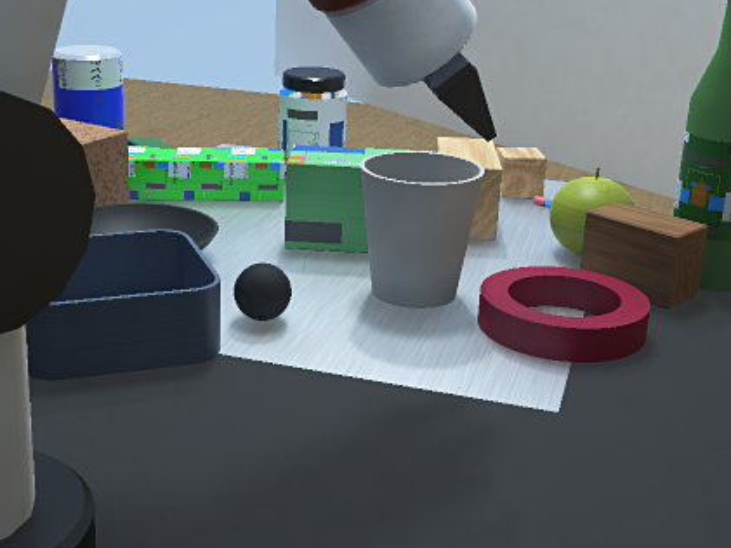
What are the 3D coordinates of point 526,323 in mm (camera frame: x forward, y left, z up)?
(740, -104, -32)

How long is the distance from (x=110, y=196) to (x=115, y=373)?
0.933ft

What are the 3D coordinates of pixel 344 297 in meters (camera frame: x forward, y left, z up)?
(0.824, 0.015, -0.017)

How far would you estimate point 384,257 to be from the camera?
80.2cm

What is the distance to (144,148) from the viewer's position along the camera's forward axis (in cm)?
104.6

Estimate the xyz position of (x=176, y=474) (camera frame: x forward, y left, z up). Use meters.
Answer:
(0.584, 0.098, -0.104)

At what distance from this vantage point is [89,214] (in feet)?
1.41

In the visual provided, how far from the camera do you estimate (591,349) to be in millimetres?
737

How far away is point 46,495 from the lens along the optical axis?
0.49 m

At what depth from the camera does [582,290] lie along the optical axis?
32.18 inches

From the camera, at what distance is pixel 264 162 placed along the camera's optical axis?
1020mm

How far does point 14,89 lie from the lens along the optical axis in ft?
1.34

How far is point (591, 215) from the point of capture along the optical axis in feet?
2.82
